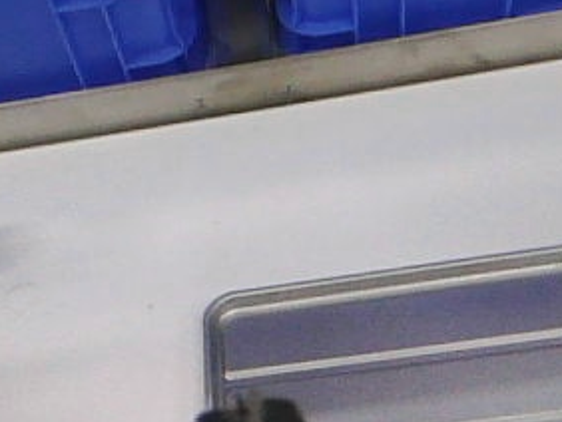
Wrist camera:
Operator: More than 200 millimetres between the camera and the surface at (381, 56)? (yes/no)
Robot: yes
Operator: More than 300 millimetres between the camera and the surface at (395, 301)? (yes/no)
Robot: yes
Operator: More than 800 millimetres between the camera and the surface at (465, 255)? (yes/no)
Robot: no
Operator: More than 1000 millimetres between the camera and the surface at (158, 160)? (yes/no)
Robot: no
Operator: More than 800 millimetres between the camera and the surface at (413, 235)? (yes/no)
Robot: no
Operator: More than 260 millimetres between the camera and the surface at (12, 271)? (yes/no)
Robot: yes
